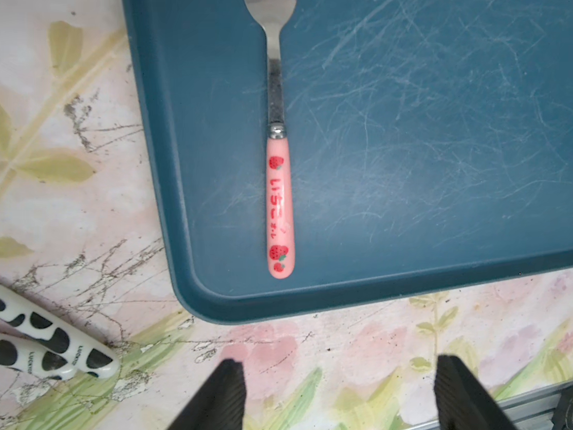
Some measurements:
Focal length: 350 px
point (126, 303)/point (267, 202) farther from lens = point (126, 303)
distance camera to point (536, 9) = 16.0 centimeters
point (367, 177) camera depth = 19.4 centimeters
